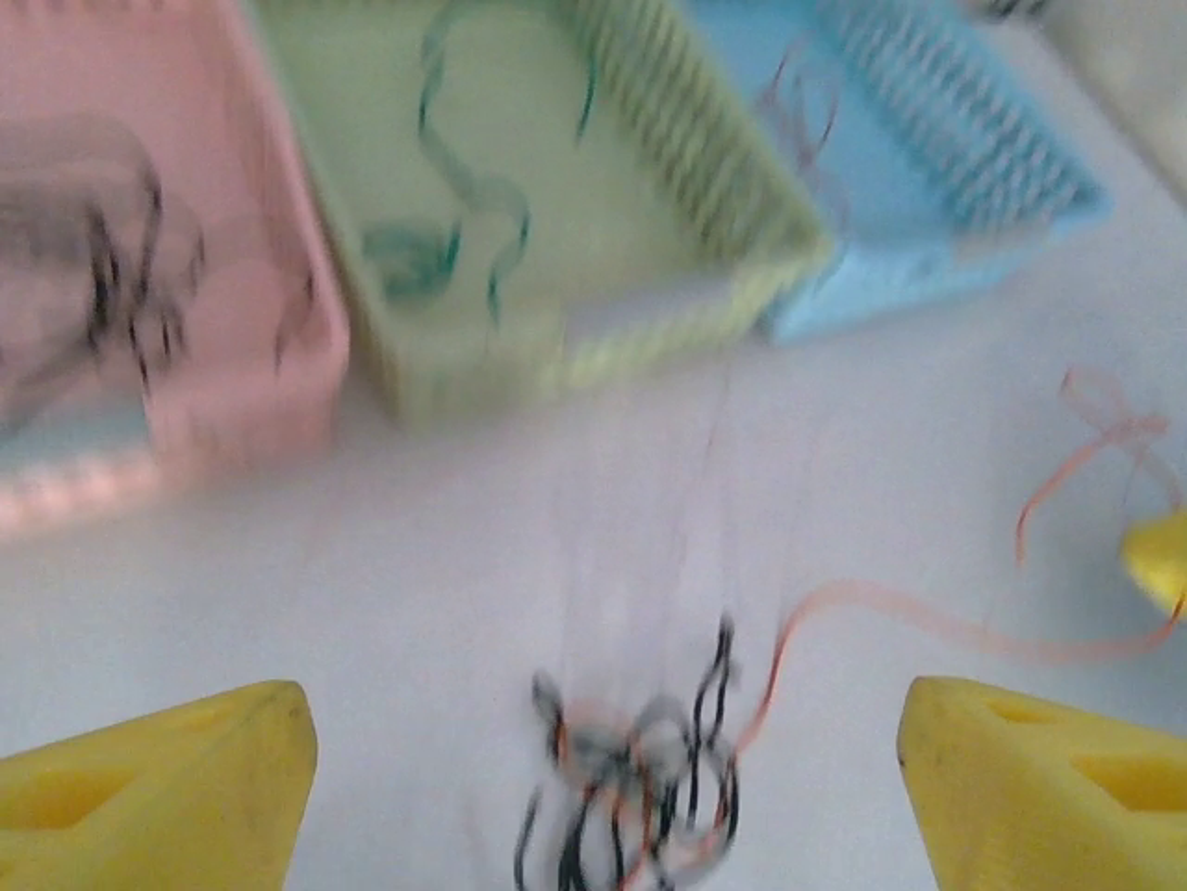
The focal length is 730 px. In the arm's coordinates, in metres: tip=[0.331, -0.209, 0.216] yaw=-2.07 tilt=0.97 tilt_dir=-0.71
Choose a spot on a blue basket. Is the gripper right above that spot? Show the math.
Blue basket: at (928, 279)
Where the gripper would land: (446, 794)
Offset right in the picture ≈ 0.236 m
Offset up in the picture ≈ 0.257 m
Picture right, in the arm's axes = (cos(yaw), sin(yaw)) = (cos(-2.07), sin(-2.07)) = (-0.479, -0.878)
Picture up, in the arm's axes = (-sin(yaw), cos(yaw)) = (0.878, -0.479)
Move = offset right × picture right + offset up × picture up = 0.236 × (-0.479, -0.878) + 0.257 × (0.878, -0.479) = (0.113, -0.330) m
New position = tip + move = (0.331, -0.209) + (0.113, -0.330) = (0.444, -0.539) m
Length of the move = √(0.113² + (-0.330)²) = 0.349 m
Lined up (within 0.02 m)? 0.349 ≥ 0.02, so no
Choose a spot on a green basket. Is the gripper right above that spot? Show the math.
Green basket: at (714, 177)
Where the gripper would land: (446, 794)
Offset right in the picture ≈ 0.108 m
Offset up in the picture ≈ 0.292 m
Picture right, in the arm's axes = (cos(yaw), sin(yaw)) = (cos(-2.07), sin(-2.07)) = (-0.479, -0.878)
Picture up, in the arm's axes = (-sin(yaw), cos(yaw)) = (0.878, -0.479)
Move = offset right × picture right + offset up × picture up = 0.108 × (-0.479, -0.878) + 0.292 × (0.878, -0.479) = (0.205, -0.235) m
New position = tip + move = (0.331, -0.209) + (0.205, -0.235) = (0.536, -0.444) m
Length of the move = √(0.205² + (-0.235)²) = 0.312 m
Lined up (within 0.02 m)? 0.312 ≥ 0.02, so no
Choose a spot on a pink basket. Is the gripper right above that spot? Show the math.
Pink basket: at (251, 400)
Where the gripper would land: (446, 794)
Offset right in the picture ≈ -0.080 m
Offset up in the picture ≈ 0.111 m
Picture right, in the arm's axes = (cos(yaw), sin(yaw)) = (cos(-2.07), sin(-2.07)) = (-0.479, -0.878)
Picture up, in the arm's axes = (-sin(yaw), cos(yaw)) = (0.878, -0.479)
Move = offset right × picture right + offset up × picture up = -0.080 × (-0.479, -0.878) + 0.111 × (0.878, -0.479) = (0.136, 0.017) m
New position = tip + move = (0.331, -0.209) + (0.136, 0.017) = (0.467, -0.192) m
Length of the move = √(0.136² + 0.017²) = 0.137 m
Lined up (within 0.02 m)? 0.137 ≥ 0.02, so no
